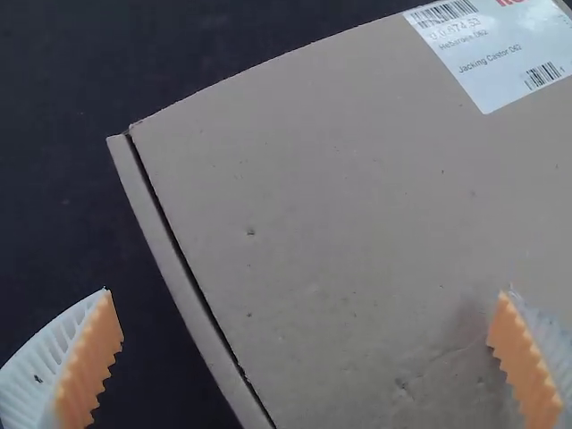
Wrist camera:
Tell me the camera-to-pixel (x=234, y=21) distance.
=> Around 25.4 cm.
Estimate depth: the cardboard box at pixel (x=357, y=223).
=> Around 12.9 cm.
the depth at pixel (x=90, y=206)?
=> Around 21.7 cm.
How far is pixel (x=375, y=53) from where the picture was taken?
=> Around 14.7 cm.
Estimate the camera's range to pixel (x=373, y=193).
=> Around 13.2 cm.
